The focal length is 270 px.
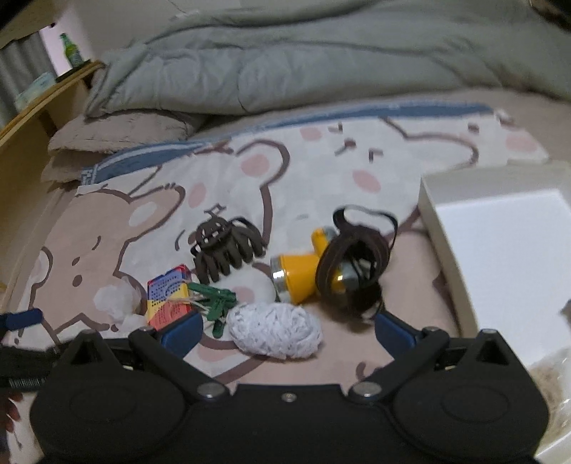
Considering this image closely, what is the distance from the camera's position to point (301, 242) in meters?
0.296

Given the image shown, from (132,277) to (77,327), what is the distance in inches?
4.71

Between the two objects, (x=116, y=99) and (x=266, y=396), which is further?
(x=116, y=99)

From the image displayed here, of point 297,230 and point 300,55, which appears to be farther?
point 300,55

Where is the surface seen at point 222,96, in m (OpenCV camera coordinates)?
(-0.151, -0.334, 0.506)

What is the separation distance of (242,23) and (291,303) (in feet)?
2.672

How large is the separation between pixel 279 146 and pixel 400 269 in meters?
0.261

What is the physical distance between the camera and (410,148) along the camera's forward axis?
34.8 centimetres

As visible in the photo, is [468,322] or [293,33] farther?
[293,33]

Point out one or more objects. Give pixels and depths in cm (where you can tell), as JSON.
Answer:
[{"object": "yellow torch", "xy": [303, 275], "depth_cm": 22.6}, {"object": "bear-print blanket", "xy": [171, 200], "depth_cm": 40.2}, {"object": "grey duvet", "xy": [303, 57], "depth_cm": 49.0}, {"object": "green bottle", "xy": [70, 50]}, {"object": "colourful small box", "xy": [164, 296], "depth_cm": 27.5}, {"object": "white open box", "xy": [507, 250], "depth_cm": 22.0}]

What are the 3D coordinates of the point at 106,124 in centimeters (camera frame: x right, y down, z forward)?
(-43.3, -28.9, 46.3)

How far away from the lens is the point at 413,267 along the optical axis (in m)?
0.246

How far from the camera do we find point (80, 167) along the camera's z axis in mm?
514

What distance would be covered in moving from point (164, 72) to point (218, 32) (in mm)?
225

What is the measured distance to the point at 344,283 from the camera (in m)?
0.206

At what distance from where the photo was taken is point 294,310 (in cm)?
20.9

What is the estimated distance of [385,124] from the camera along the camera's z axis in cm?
37.9

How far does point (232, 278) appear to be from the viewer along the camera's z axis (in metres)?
0.285
